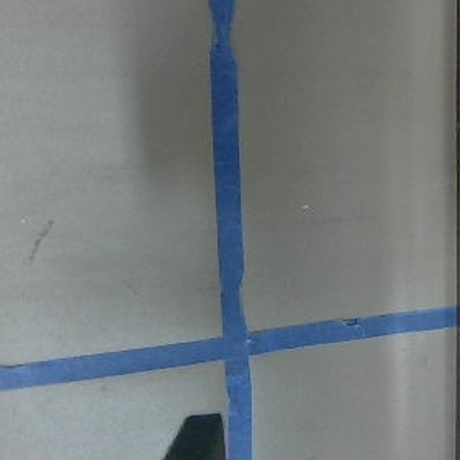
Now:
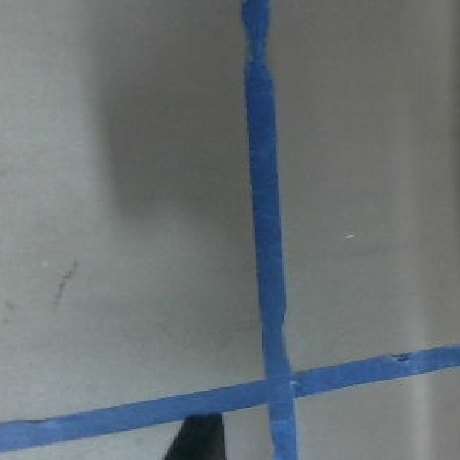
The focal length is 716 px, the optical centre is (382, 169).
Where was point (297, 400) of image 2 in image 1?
[251, 357]
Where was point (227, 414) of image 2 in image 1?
[187, 369]
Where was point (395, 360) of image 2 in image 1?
[345, 324]
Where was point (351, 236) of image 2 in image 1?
[305, 208]
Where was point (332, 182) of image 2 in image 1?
[289, 158]
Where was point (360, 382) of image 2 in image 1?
[311, 343]
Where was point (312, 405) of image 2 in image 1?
[266, 362]
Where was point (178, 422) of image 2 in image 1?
[141, 373]
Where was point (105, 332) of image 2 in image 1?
[76, 287]
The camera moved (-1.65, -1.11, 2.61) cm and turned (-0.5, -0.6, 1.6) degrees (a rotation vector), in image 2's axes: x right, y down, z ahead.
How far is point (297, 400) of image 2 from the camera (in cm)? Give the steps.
Match in image 1: (251, 357)
Lens distortion: small
Without the rotation = (251, 357) rotated by (0.5, 0.6, -1.6) degrees = (264, 353)
Shift in y = 353 − 400 = -47 px
Pixels from centre = 353 − 169 = 184 px
Depth = (focal length × move down − pixels from centre × move ahead) / shift = (716 × (-1.11) − 184 × 2.61) / (-47) = (-794.76 − 480.24) / (-47) = -1275 / (-47) = 27.1 cm
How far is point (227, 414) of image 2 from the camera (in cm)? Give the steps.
Match in image 1: (187, 369)
Lens distortion: small
Without the rotation = (187, 369) rotated by (0.5, 0.6, -1.6) degrees = (201, 367)
Shift in y = 367 − 414 = -47 px
Pixels from centre = 367 − 169 = 198 px
Depth = (focal length × move down − pixels from centre × move ahead) / shift = (716 × (-1.11) − 198 × 2.61) / (-47) = (-794.76 − 516.78) / (-47) = -1311.54 / (-47) = 27.9 cm
